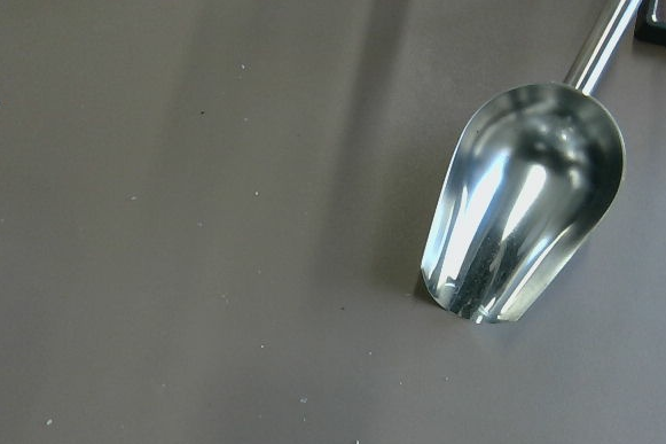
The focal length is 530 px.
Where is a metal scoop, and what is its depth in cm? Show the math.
Location: (523, 205)
Edges: (478, 109), (610, 206)
Apparent size = sqrt((610 - 478)^2 + (206 - 109)^2) = 164 px
Actual size ≈ 9.5 cm
Distance = focal length * actual size / apparent size = 530 * 9.5 / 164 = 30.7 cm
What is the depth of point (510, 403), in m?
0.33
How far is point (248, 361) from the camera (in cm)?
33.8
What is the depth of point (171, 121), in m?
0.37
